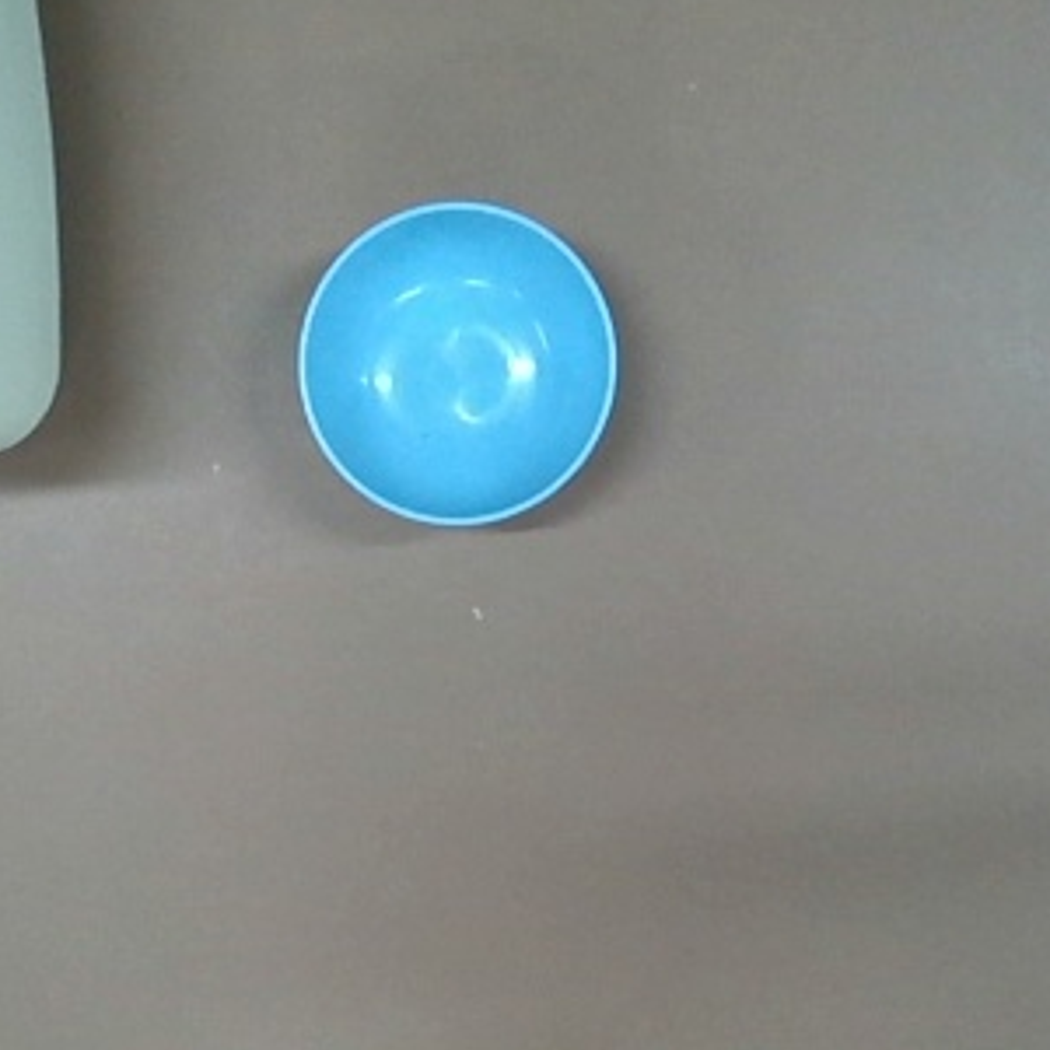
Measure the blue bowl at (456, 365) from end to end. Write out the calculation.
True size ≈ 13.6 cm
Endpoints: (458, 204), (458, 523)
Size in pixels = 523 − 204 = 319 px
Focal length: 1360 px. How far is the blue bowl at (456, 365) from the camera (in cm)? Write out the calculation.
Distance = focal length × true size ÷ size in pixels = 1360 × 13.6 ÷ 319 = 58.0 cm
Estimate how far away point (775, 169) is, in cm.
61.6
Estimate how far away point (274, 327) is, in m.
0.628
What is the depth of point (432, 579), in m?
0.641
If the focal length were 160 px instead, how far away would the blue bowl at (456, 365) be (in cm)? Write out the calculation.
Distance = focal length × true size ÷ size in pixels = 160 × 13.6 ÷ 319 = 6.8 cm
